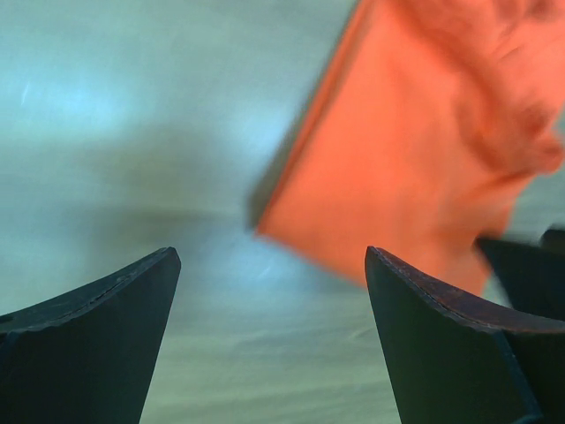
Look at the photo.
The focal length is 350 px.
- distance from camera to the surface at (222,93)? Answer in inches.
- 7.6 inches or so.
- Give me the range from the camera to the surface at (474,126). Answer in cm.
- 26.7 centimetres or so.
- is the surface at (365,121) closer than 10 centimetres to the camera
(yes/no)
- No.
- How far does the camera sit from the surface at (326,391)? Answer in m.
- The surface at (326,391) sits about 0.267 metres away.
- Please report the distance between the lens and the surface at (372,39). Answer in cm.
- It's 21.8 centimetres away.
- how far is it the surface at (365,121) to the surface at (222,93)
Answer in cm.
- Around 9.5 centimetres.
